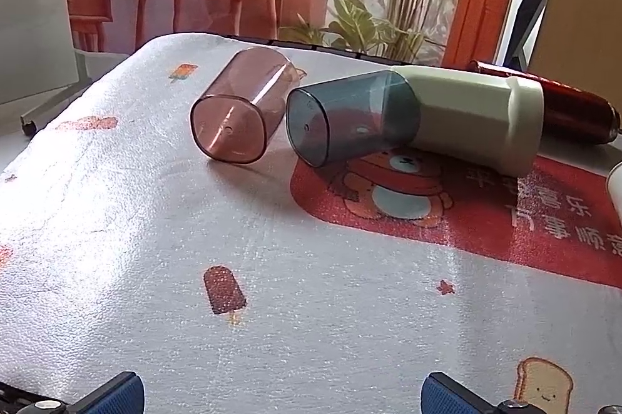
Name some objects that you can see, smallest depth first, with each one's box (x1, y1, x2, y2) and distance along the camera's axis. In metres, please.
- pink transparent cup: [190, 47, 300, 164], 0.332 m
- dark red bottle: [467, 61, 620, 144], 0.422 m

